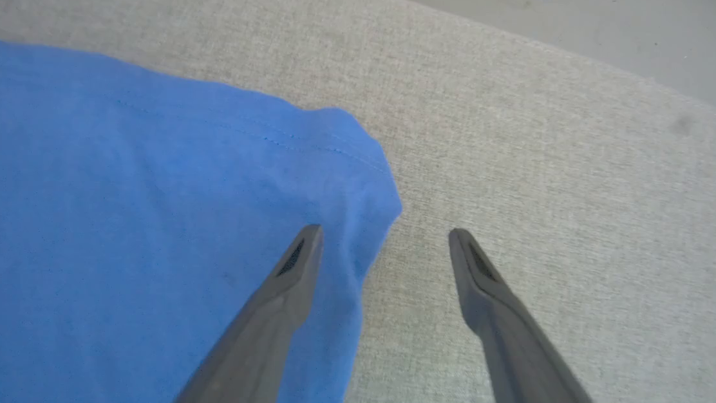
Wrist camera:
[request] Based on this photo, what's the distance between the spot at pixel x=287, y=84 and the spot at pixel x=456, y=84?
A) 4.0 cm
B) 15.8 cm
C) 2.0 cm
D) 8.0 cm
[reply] D
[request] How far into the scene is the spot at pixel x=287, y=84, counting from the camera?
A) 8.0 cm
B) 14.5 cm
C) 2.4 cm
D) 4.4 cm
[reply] B
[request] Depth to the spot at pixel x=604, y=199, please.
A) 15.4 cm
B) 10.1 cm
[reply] A
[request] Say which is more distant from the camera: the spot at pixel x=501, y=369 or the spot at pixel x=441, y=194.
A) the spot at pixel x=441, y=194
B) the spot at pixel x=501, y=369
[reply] A
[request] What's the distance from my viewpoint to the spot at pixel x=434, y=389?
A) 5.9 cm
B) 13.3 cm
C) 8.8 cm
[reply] B
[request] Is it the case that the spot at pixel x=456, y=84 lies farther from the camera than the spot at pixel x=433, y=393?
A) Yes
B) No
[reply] A
